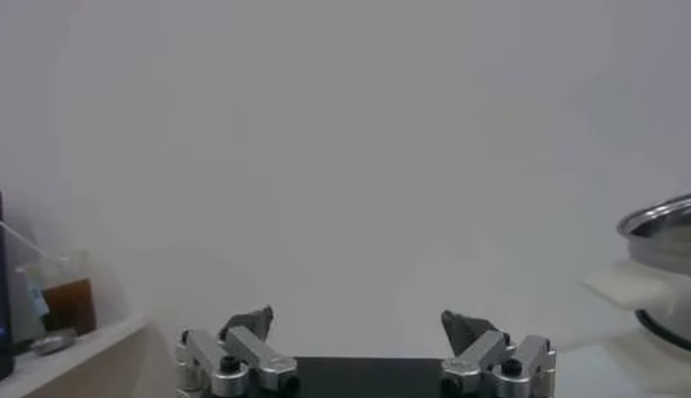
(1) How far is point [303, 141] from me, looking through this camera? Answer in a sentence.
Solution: The depth is 65.8 cm.
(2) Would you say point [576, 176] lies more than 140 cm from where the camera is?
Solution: nope
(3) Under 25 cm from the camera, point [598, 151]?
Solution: nope
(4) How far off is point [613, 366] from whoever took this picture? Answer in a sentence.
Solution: Point [613, 366] sits about 54.6 cm away.
